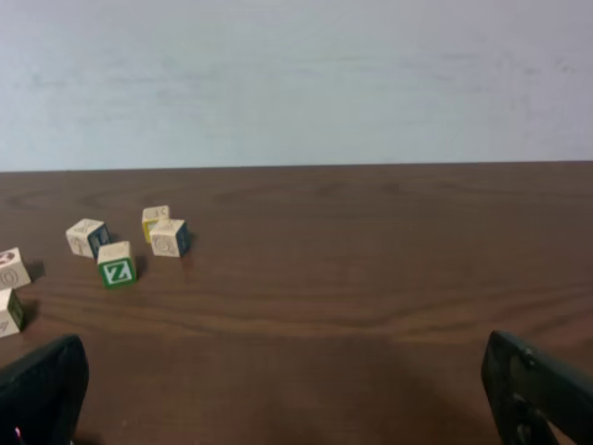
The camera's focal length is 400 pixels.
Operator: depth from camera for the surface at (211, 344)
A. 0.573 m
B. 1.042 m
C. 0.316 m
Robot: C.
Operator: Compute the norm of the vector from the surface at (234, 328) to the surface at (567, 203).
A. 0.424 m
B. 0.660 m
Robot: A.
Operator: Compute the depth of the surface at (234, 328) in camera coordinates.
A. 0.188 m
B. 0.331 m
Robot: B.
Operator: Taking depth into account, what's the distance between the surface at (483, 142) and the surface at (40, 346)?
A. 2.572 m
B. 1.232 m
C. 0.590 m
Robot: C.
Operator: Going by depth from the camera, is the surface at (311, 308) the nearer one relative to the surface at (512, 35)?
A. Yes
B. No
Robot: A.
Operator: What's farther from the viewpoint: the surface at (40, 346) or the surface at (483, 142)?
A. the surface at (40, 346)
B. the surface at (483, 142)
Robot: B.
